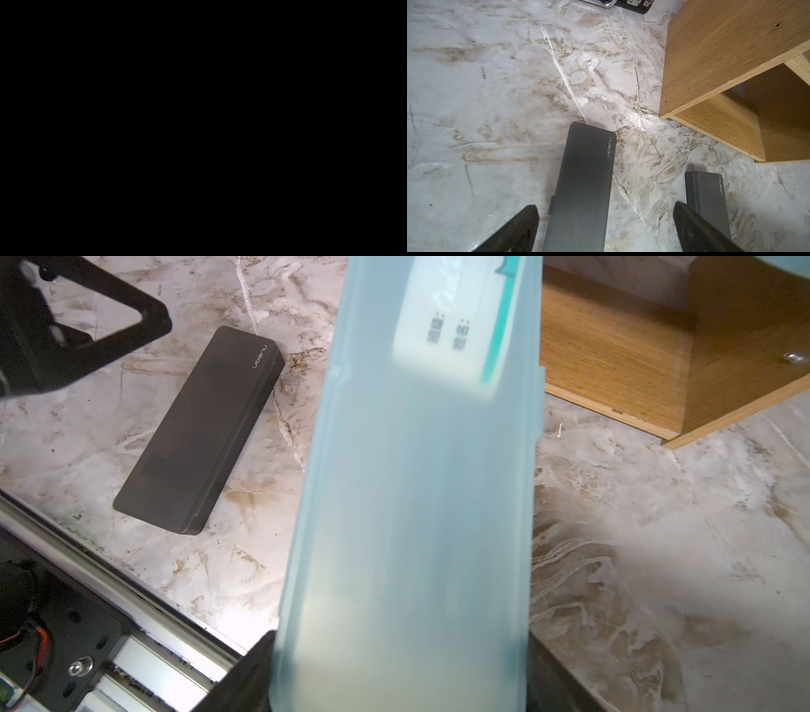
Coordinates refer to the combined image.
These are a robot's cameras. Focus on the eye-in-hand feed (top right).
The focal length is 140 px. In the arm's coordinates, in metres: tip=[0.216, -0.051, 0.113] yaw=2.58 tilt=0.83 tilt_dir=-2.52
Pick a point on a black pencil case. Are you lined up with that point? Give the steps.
Black pencil case: at (583, 185)
Spot straight below the gripper: (579, 195)
Error right in the image ≈ 0.005 m
Error up in the image ≈ 0.011 m
Image right, in the arm's axes = (cos(yaw), sin(yaw)) = (cos(2.58), sin(2.58)) = (-0.846, 0.533)
Image up, in the arm's axes = (-sin(yaw), cos(yaw)) = (-0.533, -0.846)
Move = error right × image right + error up × image up = 0.005 × (-0.846, 0.533) + 0.011 × (-0.533, -0.846) = (-0.010, -0.007) m
Goal = tip + move = (0.216, -0.051) + (-0.010, -0.007) = (0.206, -0.058) m
Distance to move = √((-0.010)² + (-0.007)²) = 0.012 m
Lined up (within 0.02 m)? 0.012 < 0.02, so yes
